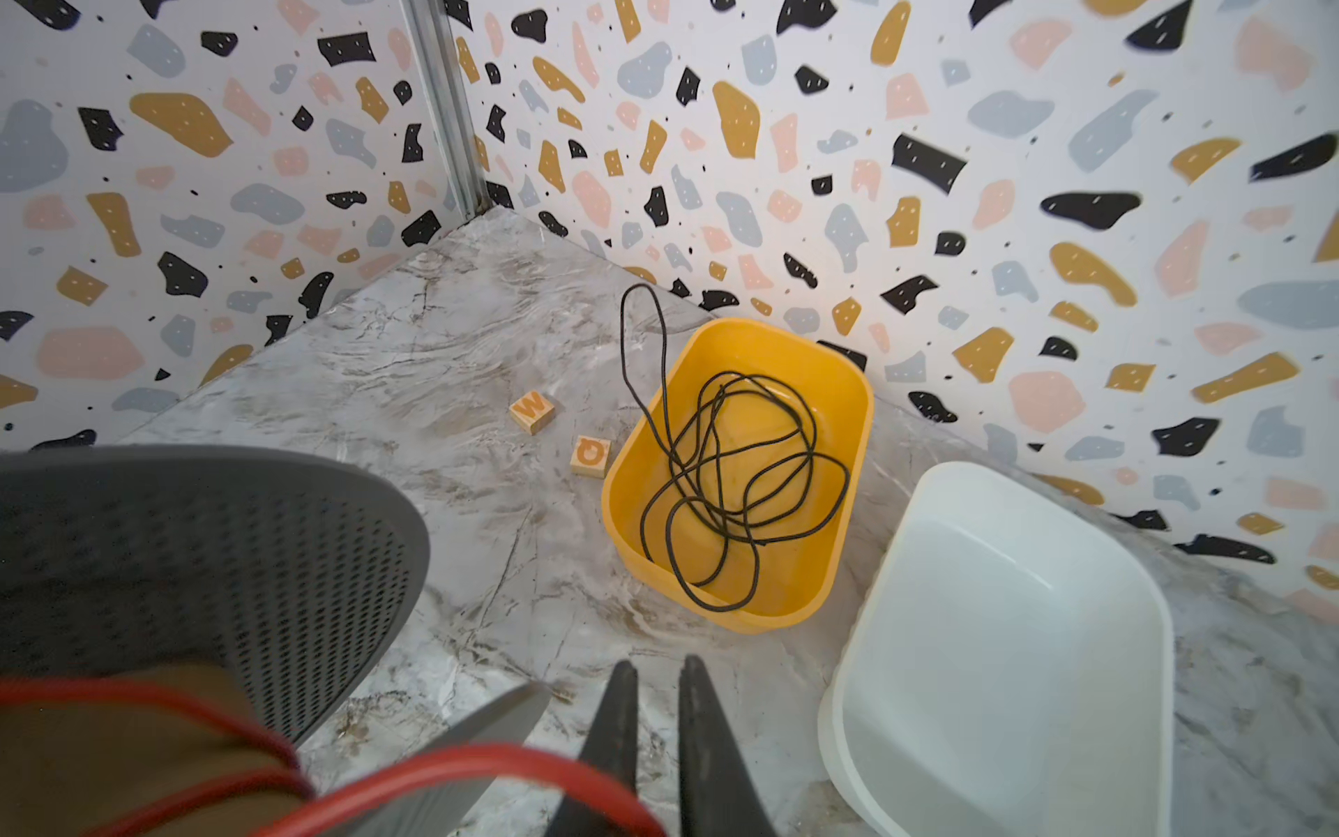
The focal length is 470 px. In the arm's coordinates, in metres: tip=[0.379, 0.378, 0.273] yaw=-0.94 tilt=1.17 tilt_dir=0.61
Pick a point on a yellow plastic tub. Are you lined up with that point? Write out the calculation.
Yellow plastic tub: pixel (736, 344)
Spot straight below the gripper: (637, 786)
Offset right in the picture ≈ 0.088 m
Offset up in the picture ≈ 0.314 m
Picture right, in the arm's axes = (cos(yaw), sin(yaw)) = (cos(-0.94), sin(-0.94)) = (0.590, -0.808)
Picture up, in the arm's axes = (-sin(yaw), cos(yaw)) = (0.808, 0.590)
Move = offset right × picture right + offset up × picture up = 0.088 × (0.590, -0.808) + 0.314 × (0.808, 0.590) = (0.306, 0.114) m
New position = tip + move = (0.379, 0.378) + (0.306, 0.114) = (0.685, 0.492) m
Length of the move = √(0.306² + 0.114²) = 0.327 m
Lined up (within 0.02 m)? 0.327 ≥ 0.02, so no
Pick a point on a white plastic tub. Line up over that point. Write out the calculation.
White plastic tub: pixel (997, 707)
Spot straight below the gripper: (637, 786)
Offset right in the picture ≈ 0.245 m
Offset up in the picture ≈ 0.039 m
Picture right, in the arm's axes = (cos(yaw), sin(yaw)) = (cos(-0.94), sin(-0.94)) = (0.590, -0.808)
Picture up, in the arm's axes = (-sin(yaw), cos(yaw)) = (0.808, 0.590)
Move = offset right × picture right + offset up × picture up = 0.245 × (0.590, -0.808) + 0.039 × (0.808, 0.590) = (0.176, -0.175) m
New position = tip + move = (0.379, 0.378) + (0.176, -0.175) = (0.555, 0.203) m
Length of the move = √(0.176² + (-0.175)²) = 0.248 m
Already lined up (within 0.02 m)? 0.248 ≥ 0.02, so no
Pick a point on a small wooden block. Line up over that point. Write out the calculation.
Small wooden block: pixel (532, 411)
Spot straight below the gripper: (637, 786)
Offset right in the picture ≈ -0.100 m
Offset up in the picture ≈ 0.256 m
Picture right, in the arm's axes = (cos(yaw), sin(yaw)) = (cos(-0.94), sin(-0.94)) = (0.590, -0.808)
Picture up, in the arm's axes = (-sin(yaw), cos(yaw)) = (0.808, 0.590)
Move = offset right × picture right + offset up × picture up = -0.100 × (0.590, -0.808) + 0.256 × (0.808, 0.590) = (0.148, 0.232) m
New position = tip + move = (0.379, 0.378) + (0.148, 0.232) = (0.527, 0.610) m
Length of the move = √(0.148² + 0.232²) = 0.275 m
Already lined up (within 0.02 m)? 0.275 ≥ 0.02, so no
